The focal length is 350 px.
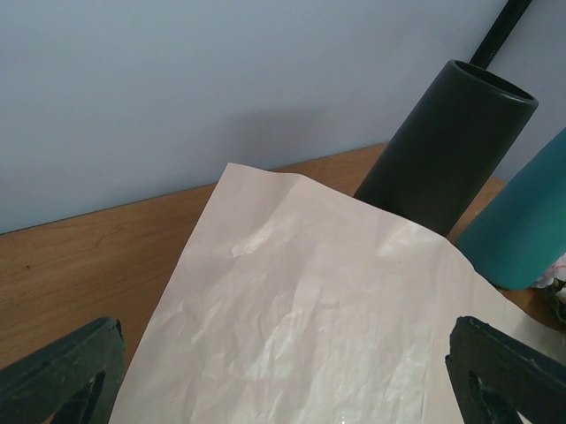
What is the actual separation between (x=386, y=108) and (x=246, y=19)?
35.9cm

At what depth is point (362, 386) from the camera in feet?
0.726

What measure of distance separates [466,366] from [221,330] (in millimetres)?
152

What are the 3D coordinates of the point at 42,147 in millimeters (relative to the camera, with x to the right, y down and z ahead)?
(-187, -51, 270)

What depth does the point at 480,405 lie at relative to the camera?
0.079m

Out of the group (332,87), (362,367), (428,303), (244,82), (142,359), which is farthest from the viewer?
(332,87)

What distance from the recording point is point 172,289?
212mm

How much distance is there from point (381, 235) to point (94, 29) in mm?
261

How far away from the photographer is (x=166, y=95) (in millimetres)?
312

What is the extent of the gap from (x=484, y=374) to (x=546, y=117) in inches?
31.15

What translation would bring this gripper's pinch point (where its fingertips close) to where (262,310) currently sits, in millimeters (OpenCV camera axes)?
(-13, 27, 126)

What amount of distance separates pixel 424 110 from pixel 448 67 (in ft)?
0.110

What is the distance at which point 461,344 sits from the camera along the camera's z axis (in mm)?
87

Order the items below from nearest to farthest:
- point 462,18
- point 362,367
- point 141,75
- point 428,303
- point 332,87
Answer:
1. point 362,367
2. point 428,303
3. point 141,75
4. point 332,87
5. point 462,18

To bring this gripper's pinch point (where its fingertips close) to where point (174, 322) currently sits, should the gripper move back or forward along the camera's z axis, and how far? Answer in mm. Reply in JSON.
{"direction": "forward", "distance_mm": 106}

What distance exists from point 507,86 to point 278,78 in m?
0.223

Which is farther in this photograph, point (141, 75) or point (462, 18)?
point (462, 18)

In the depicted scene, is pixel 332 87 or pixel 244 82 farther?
pixel 332 87

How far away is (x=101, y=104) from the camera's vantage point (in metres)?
0.279

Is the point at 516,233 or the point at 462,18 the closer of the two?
the point at 516,233

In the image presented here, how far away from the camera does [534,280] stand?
415 millimetres

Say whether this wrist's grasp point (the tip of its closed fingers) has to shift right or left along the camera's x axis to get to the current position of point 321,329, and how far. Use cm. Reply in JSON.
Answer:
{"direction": "right", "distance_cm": 2.6}

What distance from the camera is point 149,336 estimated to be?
193mm

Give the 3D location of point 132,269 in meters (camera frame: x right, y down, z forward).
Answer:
(-0.124, 0.048, 0.290)

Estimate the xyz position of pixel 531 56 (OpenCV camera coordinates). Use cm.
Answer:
(48.7, -30.5, 66.4)

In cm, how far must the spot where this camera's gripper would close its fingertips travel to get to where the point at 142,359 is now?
12.6

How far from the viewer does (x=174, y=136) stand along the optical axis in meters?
0.347
